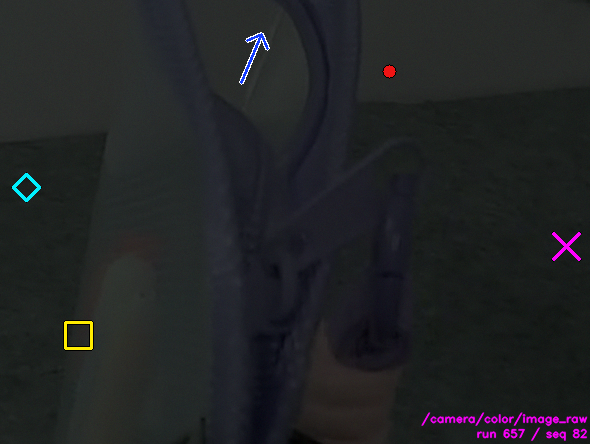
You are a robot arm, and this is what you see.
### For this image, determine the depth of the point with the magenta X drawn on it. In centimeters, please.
Somewhere near 45.9 centimeters.

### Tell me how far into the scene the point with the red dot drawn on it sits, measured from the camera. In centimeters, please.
It's 53.9 centimeters away.

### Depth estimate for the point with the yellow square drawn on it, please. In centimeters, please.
35.5 centimeters.

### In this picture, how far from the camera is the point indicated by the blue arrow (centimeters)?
That's 48.4 centimeters.

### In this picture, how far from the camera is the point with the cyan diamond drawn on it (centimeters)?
Roughly 42.9 centimeters.

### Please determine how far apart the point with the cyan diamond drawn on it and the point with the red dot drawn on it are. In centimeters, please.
The distance is about 23.8 centimeters.

